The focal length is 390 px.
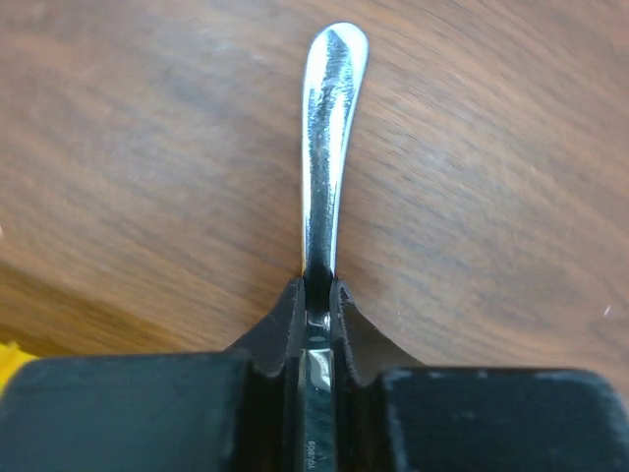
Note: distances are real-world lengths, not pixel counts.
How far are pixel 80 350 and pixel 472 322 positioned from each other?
6.44 inches

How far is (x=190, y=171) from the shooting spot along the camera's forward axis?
138 millimetres

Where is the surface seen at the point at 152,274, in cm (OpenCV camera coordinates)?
(-6.6, 1.3, 15.0)

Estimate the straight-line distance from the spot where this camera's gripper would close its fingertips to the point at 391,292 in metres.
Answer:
0.03

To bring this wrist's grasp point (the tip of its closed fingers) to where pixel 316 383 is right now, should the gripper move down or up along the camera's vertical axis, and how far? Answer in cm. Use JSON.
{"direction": "down", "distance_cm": 3.9}

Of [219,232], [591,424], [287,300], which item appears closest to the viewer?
[591,424]

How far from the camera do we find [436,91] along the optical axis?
13.1 cm

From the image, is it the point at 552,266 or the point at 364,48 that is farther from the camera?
the point at 552,266

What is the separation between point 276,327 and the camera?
3.74 inches

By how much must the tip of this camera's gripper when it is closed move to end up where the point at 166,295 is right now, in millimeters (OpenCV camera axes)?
(-60, 3, 3)

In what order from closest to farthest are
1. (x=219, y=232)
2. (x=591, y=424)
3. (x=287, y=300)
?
1. (x=591, y=424)
2. (x=287, y=300)
3. (x=219, y=232)

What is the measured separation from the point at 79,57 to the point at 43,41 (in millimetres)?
11

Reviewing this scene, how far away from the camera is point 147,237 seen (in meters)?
0.14

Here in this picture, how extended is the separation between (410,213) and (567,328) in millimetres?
86

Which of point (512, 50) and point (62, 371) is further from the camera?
point (512, 50)

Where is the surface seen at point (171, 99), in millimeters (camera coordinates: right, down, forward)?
(-51, -48, 130)

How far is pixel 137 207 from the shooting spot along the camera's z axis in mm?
141

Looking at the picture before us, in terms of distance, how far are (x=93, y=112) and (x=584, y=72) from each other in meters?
0.17

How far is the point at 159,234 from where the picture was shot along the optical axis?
145 mm

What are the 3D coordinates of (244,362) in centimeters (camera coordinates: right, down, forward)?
(-0.7, 1.1, 3.7)

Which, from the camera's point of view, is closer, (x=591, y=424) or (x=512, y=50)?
(x=591, y=424)

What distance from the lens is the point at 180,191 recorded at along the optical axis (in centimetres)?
14.0

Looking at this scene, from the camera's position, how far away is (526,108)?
13.3 centimetres

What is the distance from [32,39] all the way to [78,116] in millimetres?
25

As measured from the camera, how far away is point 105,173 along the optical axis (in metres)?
0.14

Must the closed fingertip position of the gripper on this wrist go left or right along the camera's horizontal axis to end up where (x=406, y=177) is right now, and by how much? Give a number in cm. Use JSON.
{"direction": "right", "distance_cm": 3.2}

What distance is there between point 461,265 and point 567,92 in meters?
0.07
